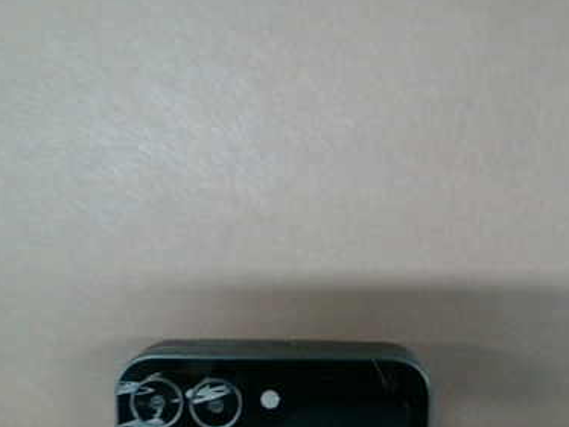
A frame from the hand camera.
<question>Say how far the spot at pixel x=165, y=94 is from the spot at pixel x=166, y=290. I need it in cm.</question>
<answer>around 5.3 cm</answer>
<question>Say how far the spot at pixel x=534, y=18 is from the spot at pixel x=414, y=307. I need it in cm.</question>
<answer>around 8.3 cm</answer>
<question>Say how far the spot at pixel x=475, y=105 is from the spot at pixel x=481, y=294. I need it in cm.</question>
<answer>around 5.0 cm</answer>
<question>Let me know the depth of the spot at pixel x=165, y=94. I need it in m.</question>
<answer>around 0.162 m</answer>
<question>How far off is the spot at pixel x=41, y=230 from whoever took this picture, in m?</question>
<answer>around 0.163 m</answer>
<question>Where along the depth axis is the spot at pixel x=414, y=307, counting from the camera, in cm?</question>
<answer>around 15.7 cm</answer>
